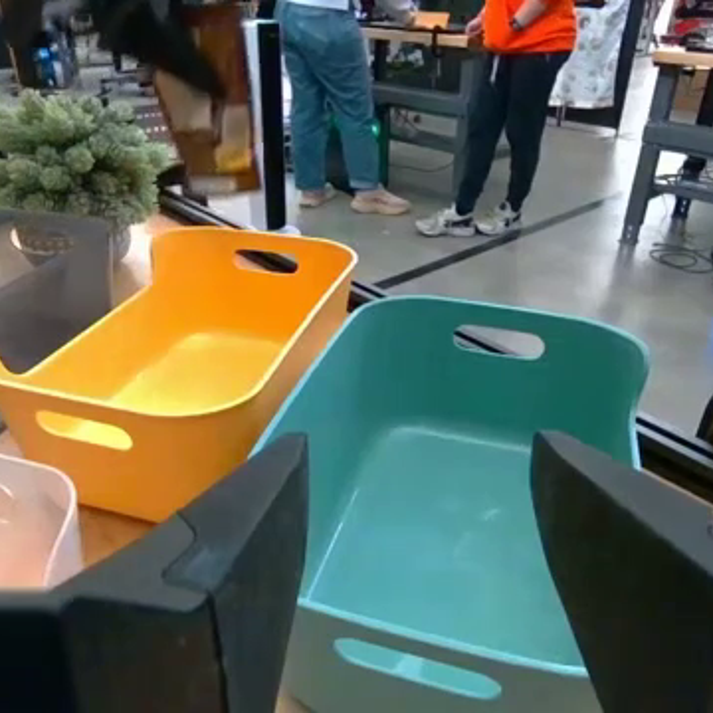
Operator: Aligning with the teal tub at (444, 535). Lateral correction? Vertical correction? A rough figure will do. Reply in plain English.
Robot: The planar move that aligns the end effector with the teal tub is 3 cm right and 14 cm down.
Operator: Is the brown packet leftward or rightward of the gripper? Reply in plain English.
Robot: In the photo, the brown packet is found to the left of the gripper.
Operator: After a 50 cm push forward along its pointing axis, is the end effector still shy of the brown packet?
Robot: no
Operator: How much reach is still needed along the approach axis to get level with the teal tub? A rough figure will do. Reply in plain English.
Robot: The along-axis distance from the fingertips to the teal tub works out to 17 cm.
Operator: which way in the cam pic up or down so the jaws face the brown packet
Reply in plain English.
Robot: In the camera picture, the jaws need to travel toward the brown packet by going up.
